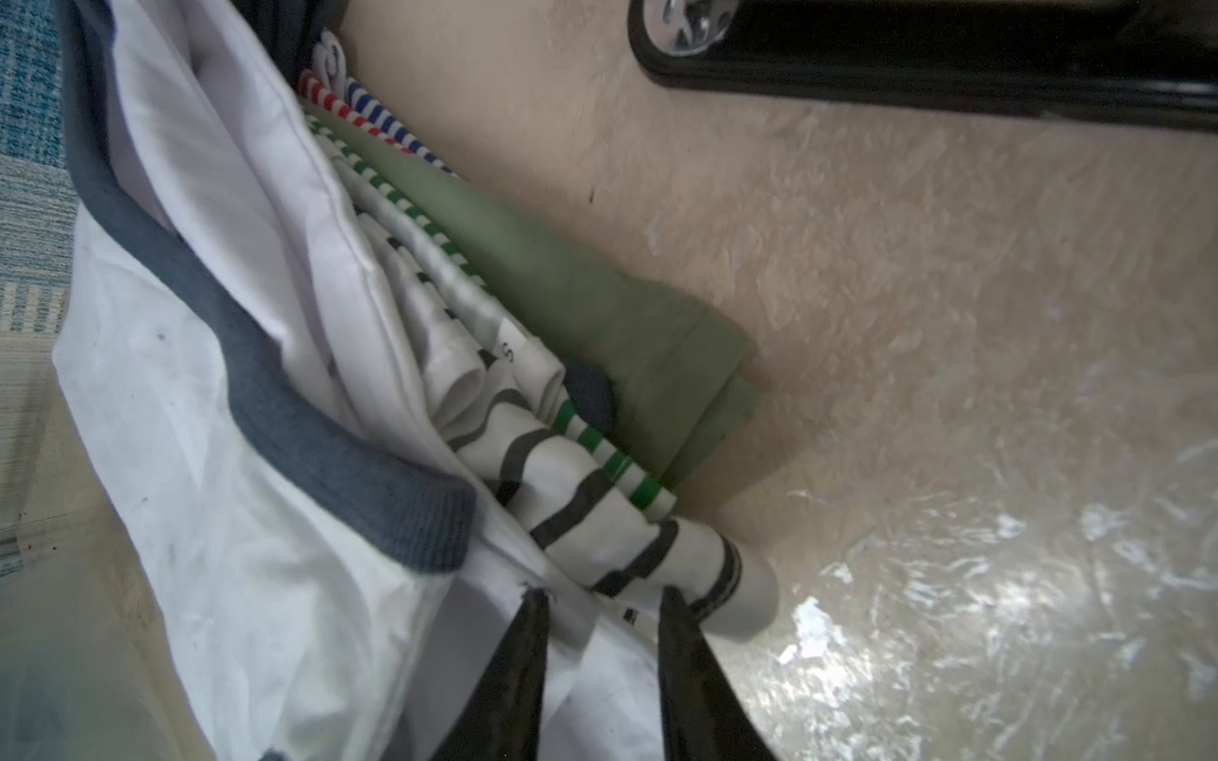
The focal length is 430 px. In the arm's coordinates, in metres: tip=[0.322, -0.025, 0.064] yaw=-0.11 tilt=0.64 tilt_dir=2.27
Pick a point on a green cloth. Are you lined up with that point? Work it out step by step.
Green cloth: at (593, 297)
Going straight down, the gripper lands at: (614, 611)
Gap right in the image: about -0.018 m
Gap up in the image: about 0.071 m
Image right, in the arm's axes = (cos(yaw), sin(yaw)) = (cos(-0.11), sin(-0.11)) = (0.994, -0.110)
Image up, in the arm's axes = (-sin(yaw), cos(yaw)) = (0.110, 0.994)
Move = gap right * image right + gap up * image up = -0.018 * (0.994, -0.110) + 0.071 * (0.110, 0.994) = (-0.010, 0.073) m
Target = tip + move = (0.322, -0.025) + (-0.010, 0.073) = (0.312, 0.048) m
Length of the move = sqrt((-0.010)^2 + 0.073^2) = 0.074 m
Lined up (within 0.02 m)? 0.074 >= 0.02, so no
